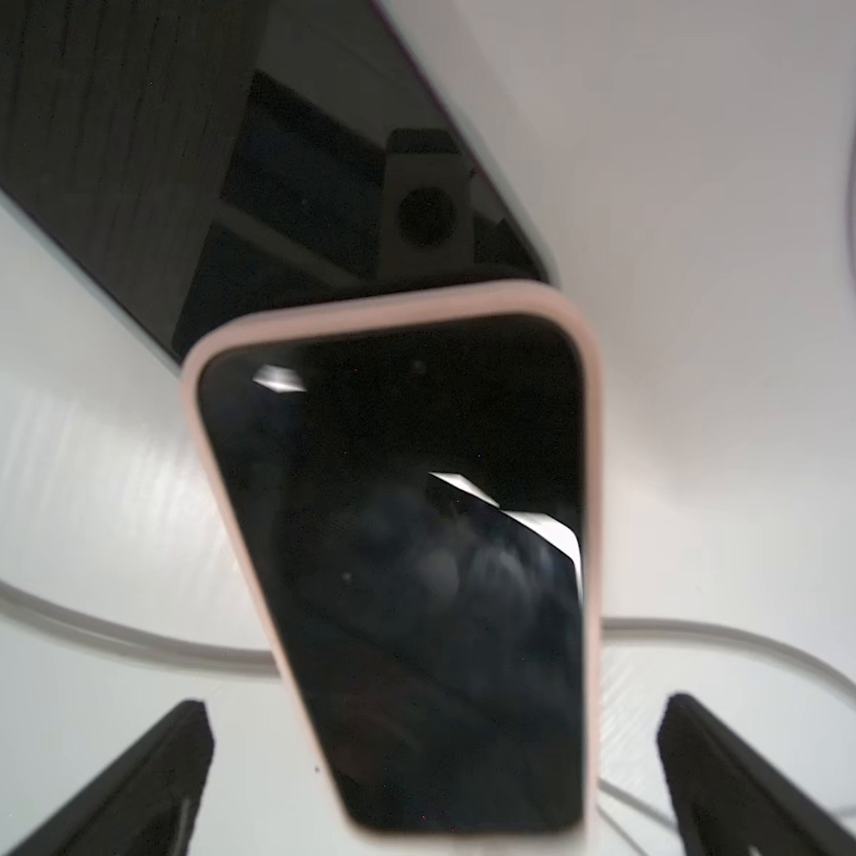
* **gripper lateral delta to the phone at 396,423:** Left 9 millimetres
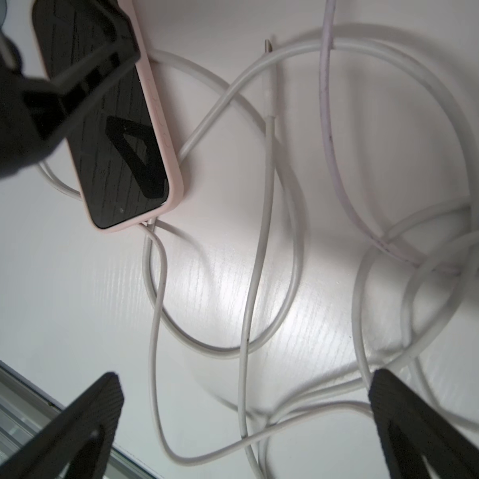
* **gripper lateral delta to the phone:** Left 83 millimetres
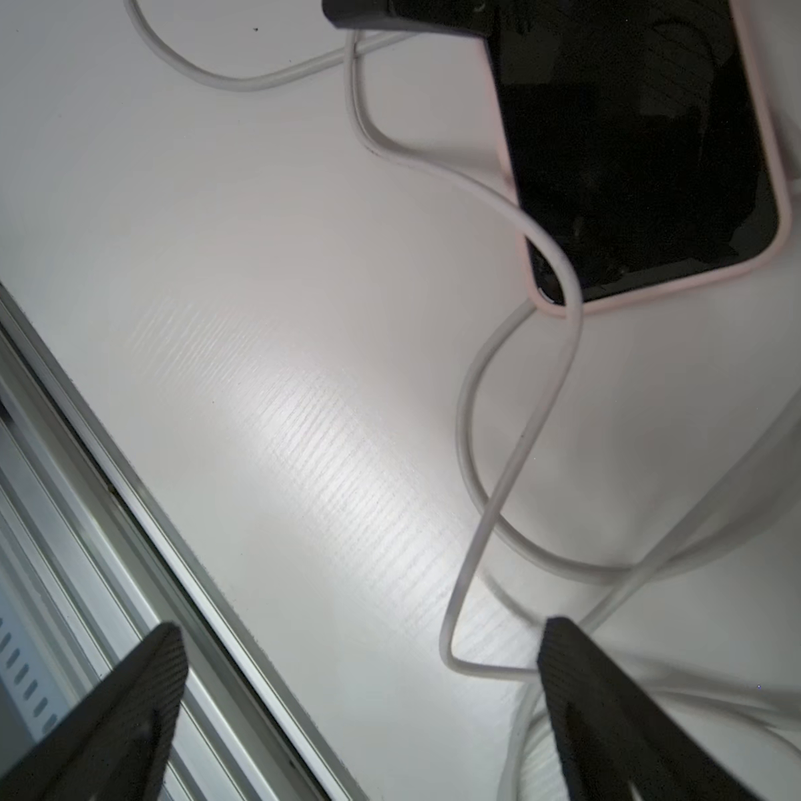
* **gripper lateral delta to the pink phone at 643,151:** Right 92 millimetres
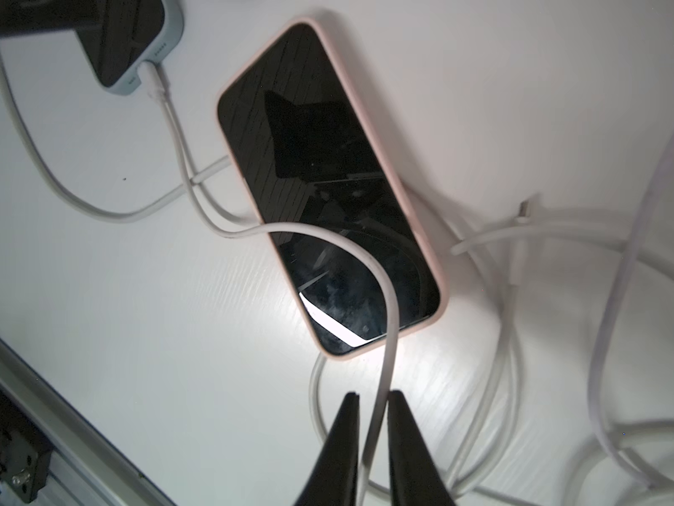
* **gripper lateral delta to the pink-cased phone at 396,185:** Right 8 millimetres
